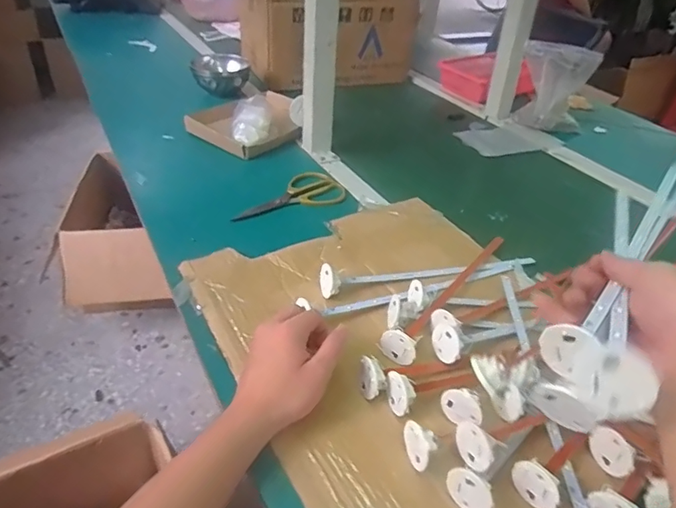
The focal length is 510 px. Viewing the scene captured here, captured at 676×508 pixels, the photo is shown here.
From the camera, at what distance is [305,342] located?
1.556 ft

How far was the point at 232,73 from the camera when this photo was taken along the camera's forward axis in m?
1.098

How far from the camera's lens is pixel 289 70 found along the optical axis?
1.204m

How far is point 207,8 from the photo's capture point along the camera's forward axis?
1655 mm

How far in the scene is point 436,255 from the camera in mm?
704

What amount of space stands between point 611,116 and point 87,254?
4.845 ft

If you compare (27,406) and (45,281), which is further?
(45,281)

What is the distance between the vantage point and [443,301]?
585 mm

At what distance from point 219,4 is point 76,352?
119.6 cm

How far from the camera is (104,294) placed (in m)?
1.563

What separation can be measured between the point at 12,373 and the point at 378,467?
146.5 cm

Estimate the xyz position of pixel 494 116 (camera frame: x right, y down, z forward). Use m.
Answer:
(0.344, -0.303, 1.109)

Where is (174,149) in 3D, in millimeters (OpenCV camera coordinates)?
(-296, -192, 930)

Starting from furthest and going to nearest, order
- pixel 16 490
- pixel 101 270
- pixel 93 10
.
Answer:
pixel 93 10
pixel 101 270
pixel 16 490

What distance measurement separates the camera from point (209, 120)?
1005 millimetres

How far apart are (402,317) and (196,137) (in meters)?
0.597

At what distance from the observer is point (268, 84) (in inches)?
48.28

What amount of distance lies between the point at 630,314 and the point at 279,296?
0.379 metres

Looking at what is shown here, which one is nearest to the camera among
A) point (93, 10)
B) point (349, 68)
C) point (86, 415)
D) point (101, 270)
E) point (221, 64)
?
point (221, 64)

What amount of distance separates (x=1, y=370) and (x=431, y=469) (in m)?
1.535

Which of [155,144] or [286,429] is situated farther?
[155,144]

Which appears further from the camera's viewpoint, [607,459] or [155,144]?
[155,144]

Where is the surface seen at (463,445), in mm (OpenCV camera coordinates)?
(104, 158, 431)
